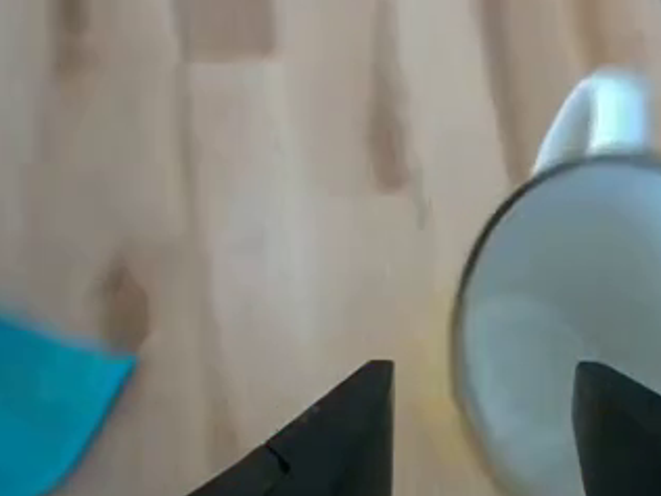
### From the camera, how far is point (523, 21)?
around 0.312 meters

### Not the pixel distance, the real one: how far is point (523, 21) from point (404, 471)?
around 0.210 meters

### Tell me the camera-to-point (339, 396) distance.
around 0.089 meters

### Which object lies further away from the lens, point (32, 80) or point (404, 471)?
point (32, 80)

